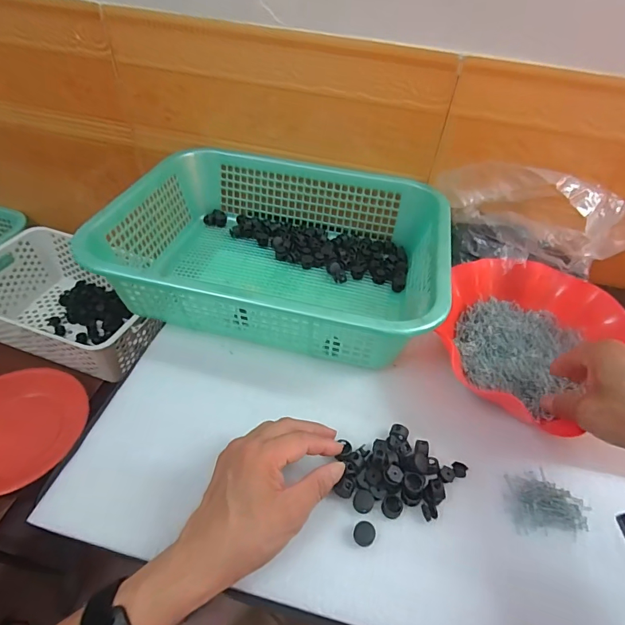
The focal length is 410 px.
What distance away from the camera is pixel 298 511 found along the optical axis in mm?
299

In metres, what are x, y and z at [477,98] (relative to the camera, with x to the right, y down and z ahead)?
(0.195, -0.253, 0.484)

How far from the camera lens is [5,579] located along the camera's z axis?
37.02 inches

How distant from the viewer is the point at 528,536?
0.341 m

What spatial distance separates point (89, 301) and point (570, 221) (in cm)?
78.8

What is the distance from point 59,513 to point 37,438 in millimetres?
371

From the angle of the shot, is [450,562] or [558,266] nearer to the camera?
[450,562]

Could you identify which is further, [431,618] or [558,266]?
[558,266]

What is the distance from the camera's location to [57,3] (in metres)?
0.532

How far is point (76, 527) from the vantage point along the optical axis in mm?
326

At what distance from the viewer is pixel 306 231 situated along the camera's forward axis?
23.84 inches

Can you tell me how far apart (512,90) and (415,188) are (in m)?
0.150

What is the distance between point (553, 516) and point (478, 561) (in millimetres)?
80

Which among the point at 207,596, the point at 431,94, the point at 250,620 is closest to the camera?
the point at 207,596

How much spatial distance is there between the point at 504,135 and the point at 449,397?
33.2 cm

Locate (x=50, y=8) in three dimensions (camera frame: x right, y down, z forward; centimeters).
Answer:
(-34.7, -40.3, 54.2)

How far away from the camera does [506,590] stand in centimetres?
31.3

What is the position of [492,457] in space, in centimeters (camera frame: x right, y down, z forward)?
(16.9, 13.6, 38.2)

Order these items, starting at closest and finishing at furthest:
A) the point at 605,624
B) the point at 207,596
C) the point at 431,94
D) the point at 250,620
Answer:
1. the point at 207,596
2. the point at 605,624
3. the point at 250,620
4. the point at 431,94

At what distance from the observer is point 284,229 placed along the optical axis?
0.607 m

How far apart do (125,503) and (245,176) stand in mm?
456

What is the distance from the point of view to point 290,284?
1.743ft

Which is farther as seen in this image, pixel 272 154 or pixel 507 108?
pixel 272 154
